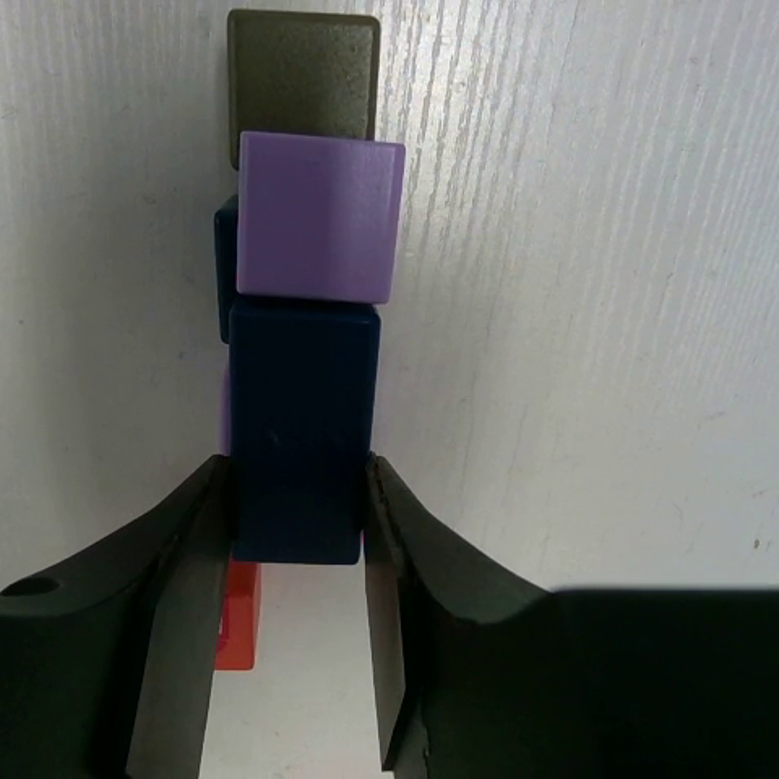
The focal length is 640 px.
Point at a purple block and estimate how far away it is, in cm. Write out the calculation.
Position in the image: (320, 198)
Edge pixels: (238, 212), (396, 223)
Apparent size = √((396 - 238)² + (223 - 212)²) = 158 px
Physical size ≈ 2.9 cm
Depth = focal length × physical size / apparent size = 640 × 2.9 / 158 = 11.7 cm
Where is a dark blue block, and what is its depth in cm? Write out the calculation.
Position in the image: (302, 357)
Edge pixels: (233, 428), (370, 434)
Apparent size = √((370 - 233)² + (434 - 428)²) = 137 px
Physical size ≈ 2.9 cm
Depth = focal length × physical size / apparent size = 640 × 2.9 / 137 = 13.5 cm
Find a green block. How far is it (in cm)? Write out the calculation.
Position in the image: (302, 68)
Edge pixels: (229, 89), (375, 89)
Apparent size = 375 - 229 = 146 px
Physical size ≈ 2.8 cm
Depth = focal length × physical size / apparent size = 640 × 2.8 / 146 = 12.3 cm
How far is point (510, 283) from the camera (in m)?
0.169
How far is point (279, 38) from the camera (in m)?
0.120
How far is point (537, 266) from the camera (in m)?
0.167
